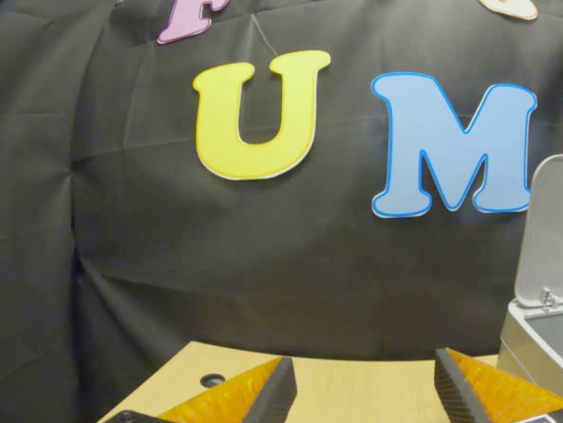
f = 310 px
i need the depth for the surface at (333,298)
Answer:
0.623 m.
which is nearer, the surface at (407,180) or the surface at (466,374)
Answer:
The surface at (466,374).
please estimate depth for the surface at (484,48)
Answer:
0.498 m.
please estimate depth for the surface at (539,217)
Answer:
0.244 m.
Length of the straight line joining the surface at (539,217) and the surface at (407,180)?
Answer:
0.329 m.
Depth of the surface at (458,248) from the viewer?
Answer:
0.542 m.
